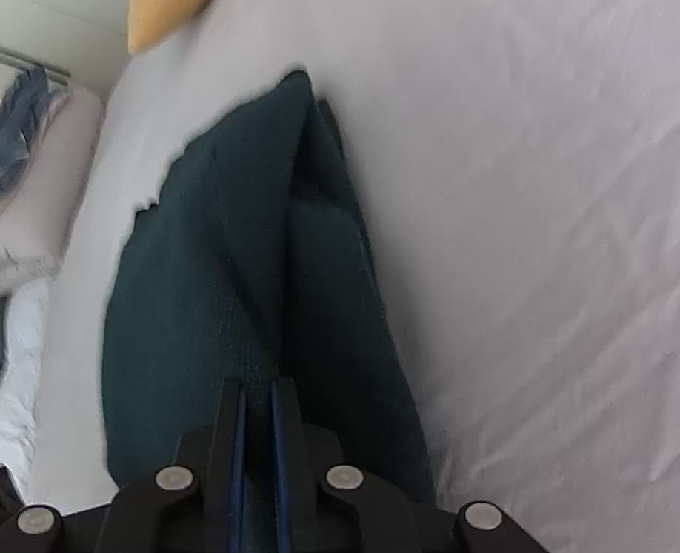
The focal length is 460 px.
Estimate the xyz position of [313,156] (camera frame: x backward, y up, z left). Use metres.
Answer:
(-0.217, 0.058, 0.012)

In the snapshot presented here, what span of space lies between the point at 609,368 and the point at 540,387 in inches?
0.91

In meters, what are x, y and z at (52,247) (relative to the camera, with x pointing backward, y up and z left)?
(-1.101, 0.079, 0.805)

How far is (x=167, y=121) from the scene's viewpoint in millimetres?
551

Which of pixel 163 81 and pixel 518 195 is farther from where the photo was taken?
pixel 163 81

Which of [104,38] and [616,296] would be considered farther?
[104,38]

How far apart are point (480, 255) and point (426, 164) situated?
5.1 centimetres

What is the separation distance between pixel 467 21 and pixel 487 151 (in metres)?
0.072

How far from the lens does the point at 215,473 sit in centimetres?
7.6

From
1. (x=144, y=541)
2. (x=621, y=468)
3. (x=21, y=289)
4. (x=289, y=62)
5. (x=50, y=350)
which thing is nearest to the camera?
(x=144, y=541)

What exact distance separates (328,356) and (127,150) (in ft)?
2.401

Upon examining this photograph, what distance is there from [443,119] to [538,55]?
52 mm

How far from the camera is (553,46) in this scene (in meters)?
0.145

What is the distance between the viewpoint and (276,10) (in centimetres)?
36.5

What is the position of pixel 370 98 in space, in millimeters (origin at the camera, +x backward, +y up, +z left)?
(-227, 92, -18)

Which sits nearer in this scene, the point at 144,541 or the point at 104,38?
the point at 144,541

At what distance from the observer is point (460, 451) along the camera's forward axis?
14.0 centimetres

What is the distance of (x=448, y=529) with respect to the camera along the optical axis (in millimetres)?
71

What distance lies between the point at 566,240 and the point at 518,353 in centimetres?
3.8

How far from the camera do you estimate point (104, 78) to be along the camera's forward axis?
205.4 cm

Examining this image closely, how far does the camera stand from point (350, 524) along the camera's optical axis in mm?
71

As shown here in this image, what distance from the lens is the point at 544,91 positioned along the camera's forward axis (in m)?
0.147

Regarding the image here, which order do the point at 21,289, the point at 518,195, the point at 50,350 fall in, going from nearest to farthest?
the point at 518,195
the point at 50,350
the point at 21,289
